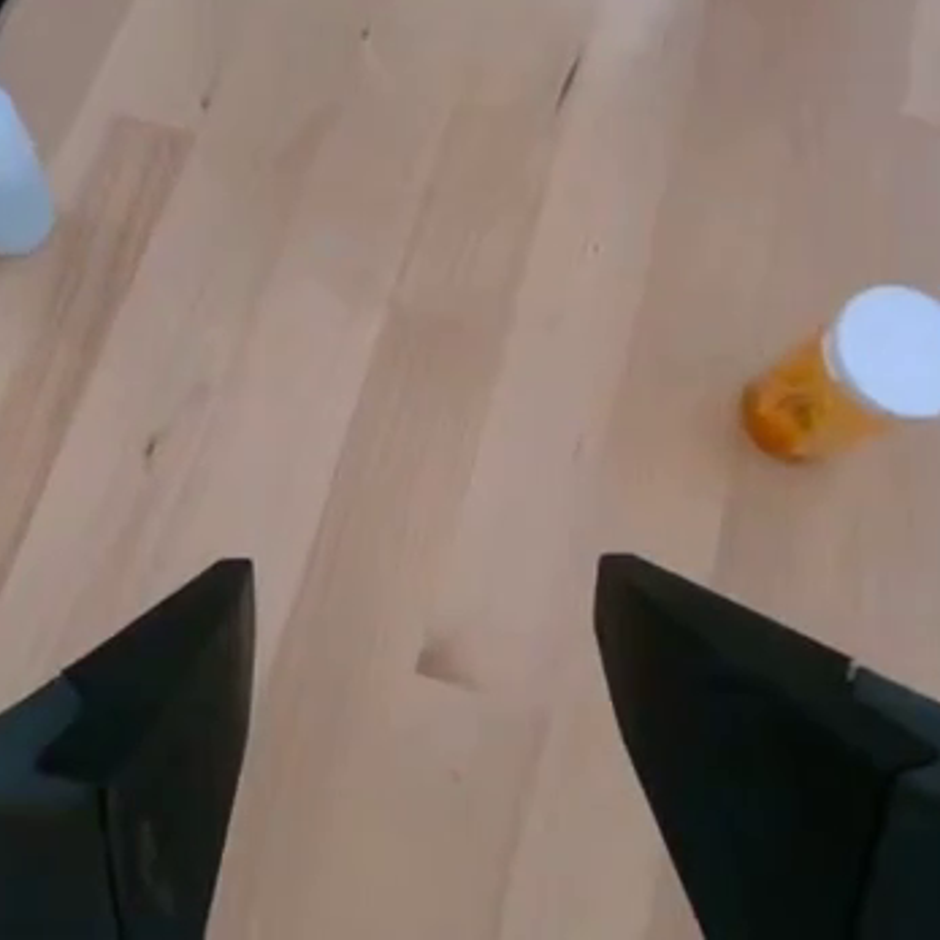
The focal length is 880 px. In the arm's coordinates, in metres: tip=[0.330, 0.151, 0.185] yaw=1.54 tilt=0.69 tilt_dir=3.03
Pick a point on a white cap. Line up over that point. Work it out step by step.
White cap: pixel (854, 372)
Where the gripper would land: (341, 688)
Gap right in the picture ~ 0.155 m
Gap up in the picture ~ 0.092 m
Picture right, in the arm's axes = (cos(yaw), sin(yaw)) = (cos(1.54), sin(1.54)) = (0.031, 1.000)
Picture up, in the arm's axes = (-sin(yaw), cos(yaw)) = (-1.000, 0.031)
Move = gap right * picture right + gap up * picture up = 0.155 * (0.031, 1.000) + 0.092 * (-1.000, 0.031) = (-0.087, 0.158) m
Target = tip + move = (0.330, 0.151) + (-0.087, 0.158) = (0.243, 0.309) m
Length of the move = sqrt((-0.087)**2 + 0.158**2) = 0.180 m
Already lined up (within 0.02 m)? 0.180 >= 0.02, so no
